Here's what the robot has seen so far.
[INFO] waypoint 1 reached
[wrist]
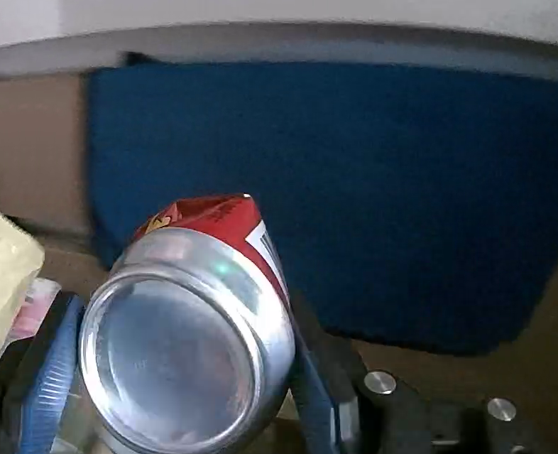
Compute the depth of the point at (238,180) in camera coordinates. Roughly 0.294 meters.
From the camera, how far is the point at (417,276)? 0.309 meters.
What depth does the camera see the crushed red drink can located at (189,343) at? Around 0.098 meters.
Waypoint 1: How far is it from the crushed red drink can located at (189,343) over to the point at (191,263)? My estimate is 0.019 meters.
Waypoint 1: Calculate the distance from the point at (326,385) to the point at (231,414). Best guess: 0.027 meters.
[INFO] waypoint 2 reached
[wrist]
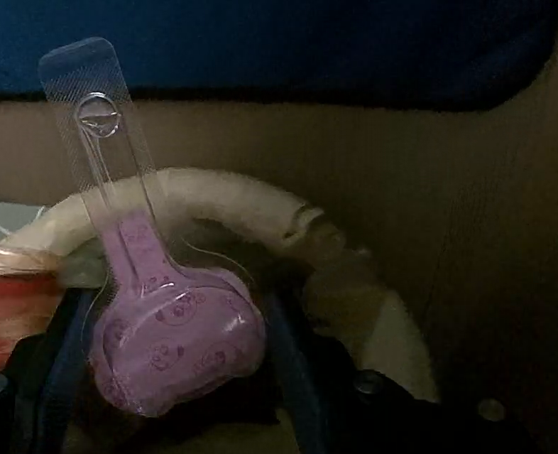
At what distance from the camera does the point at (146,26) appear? About 0.179 meters.
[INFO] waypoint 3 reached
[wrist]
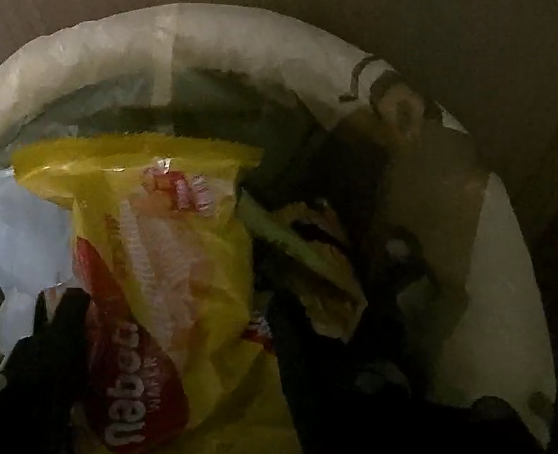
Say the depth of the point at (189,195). 0.126 meters, roughly.
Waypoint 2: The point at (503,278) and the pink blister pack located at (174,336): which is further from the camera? I'd go with the point at (503,278).
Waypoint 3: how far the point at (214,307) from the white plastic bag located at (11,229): They're about 0.075 meters apart.
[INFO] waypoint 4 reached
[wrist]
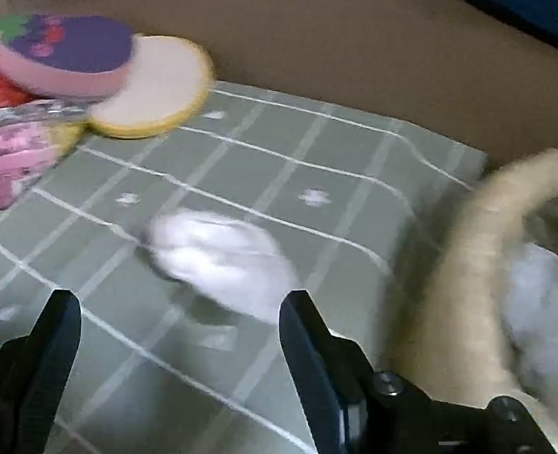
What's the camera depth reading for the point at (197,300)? Approximately 0.206 meters.
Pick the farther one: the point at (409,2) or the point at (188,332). That would be the point at (409,2).
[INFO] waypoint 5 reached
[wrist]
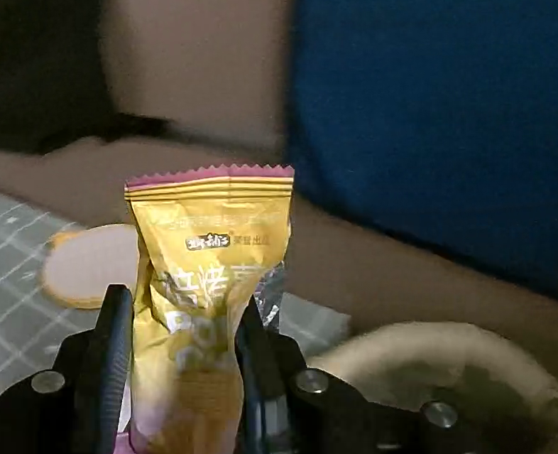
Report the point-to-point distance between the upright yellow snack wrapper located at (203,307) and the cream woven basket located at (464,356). About 0.258 meters, straight-line.
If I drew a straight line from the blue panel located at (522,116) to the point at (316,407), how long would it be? roughly 0.212 meters
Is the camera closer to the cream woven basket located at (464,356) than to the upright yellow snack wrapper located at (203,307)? No.
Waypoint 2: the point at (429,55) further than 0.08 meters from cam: Yes.
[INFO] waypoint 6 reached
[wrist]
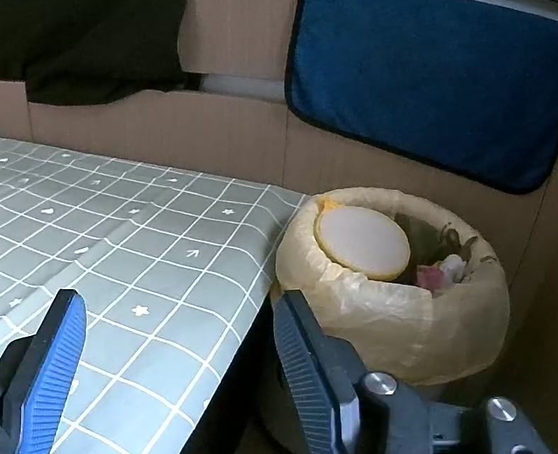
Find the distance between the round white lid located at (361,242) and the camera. About 0.446 meters from the camera.
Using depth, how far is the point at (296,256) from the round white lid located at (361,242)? Looks like 0.076 meters.
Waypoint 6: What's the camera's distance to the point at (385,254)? Depth: 0.440 meters.
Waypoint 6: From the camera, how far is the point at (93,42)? About 0.529 meters.
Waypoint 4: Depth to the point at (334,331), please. 0.194 meters, roughly.
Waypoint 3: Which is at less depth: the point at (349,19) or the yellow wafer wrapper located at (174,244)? The yellow wafer wrapper located at (174,244) is nearer.
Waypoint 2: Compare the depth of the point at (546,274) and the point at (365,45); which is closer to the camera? Closer: the point at (365,45)
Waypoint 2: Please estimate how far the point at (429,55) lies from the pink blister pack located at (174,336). Roughly 0.160 meters in a straight line.
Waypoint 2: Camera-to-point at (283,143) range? Close to 0.233 meters.
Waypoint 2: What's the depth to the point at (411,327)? I'd say 0.172 meters.
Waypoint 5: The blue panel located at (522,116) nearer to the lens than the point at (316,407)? No.
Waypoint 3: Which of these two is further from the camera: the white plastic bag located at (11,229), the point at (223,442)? The more distant is the white plastic bag located at (11,229).
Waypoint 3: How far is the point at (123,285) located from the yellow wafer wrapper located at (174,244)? It's about 0.018 meters.
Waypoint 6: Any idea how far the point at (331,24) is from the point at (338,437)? Estimated: 0.482 meters.
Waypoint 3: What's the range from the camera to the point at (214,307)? Close to 0.113 meters.
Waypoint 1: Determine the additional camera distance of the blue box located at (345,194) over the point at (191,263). 0.190 meters more distance.
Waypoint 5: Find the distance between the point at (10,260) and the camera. Somewhere near 0.386 meters.
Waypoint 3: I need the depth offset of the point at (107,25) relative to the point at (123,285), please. The point at (107,25) is 0.043 meters farther back.
